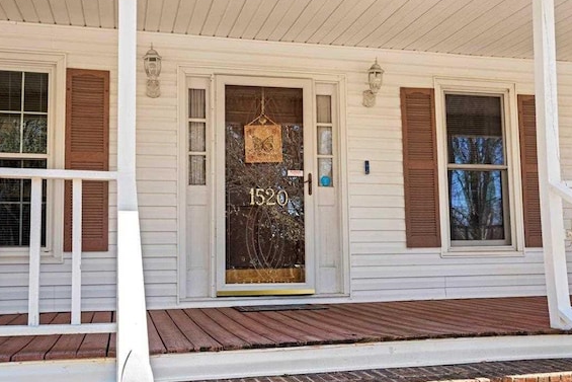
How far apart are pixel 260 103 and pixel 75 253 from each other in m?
2.50

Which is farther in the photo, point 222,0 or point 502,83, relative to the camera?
point 502,83

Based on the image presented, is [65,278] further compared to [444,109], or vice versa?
[444,109]

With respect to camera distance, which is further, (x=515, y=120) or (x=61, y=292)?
(x=515, y=120)

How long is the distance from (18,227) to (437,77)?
3.79 metres

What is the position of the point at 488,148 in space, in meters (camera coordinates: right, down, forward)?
(1.90, -0.40, 5.32)

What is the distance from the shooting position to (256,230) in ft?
15.5

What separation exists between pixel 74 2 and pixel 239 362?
283cm

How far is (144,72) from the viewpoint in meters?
4.52

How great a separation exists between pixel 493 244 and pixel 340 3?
265 cm

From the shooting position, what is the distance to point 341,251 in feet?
15.9

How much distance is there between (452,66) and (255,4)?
81.8 inches

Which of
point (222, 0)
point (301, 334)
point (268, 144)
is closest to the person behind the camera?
point (301, 334)

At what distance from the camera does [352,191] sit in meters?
4.90

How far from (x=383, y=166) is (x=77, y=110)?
260 cm

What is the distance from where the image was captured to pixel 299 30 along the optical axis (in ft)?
15.3

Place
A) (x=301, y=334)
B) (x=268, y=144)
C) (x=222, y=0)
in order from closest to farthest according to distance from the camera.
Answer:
1. (x=301, y=334)
2. (x=222, y=0)
3. (x=268, y=144)

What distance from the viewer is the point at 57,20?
4.32m

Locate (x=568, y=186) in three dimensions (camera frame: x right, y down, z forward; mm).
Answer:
(1683, -24, 3381)

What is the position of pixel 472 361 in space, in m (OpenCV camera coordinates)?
(1.01, 0.92, 3.05)

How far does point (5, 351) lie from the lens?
2.65 metres

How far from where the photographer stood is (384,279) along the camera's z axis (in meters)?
4.91

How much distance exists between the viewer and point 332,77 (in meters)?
4.96
